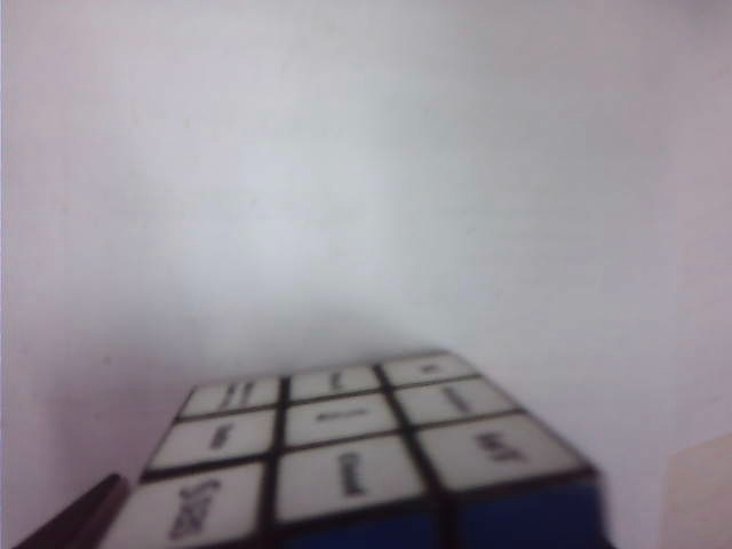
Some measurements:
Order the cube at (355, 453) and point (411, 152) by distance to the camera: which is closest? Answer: The cube at (355, 453).
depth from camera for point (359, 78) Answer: Approx. 11.0 centimeters.
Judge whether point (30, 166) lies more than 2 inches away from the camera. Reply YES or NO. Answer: YES.
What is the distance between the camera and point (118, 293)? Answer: Approx. 10.5 centimeters.
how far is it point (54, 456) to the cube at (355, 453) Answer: Approx. 7.4 centimeters.
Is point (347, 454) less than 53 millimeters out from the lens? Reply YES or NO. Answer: NO.
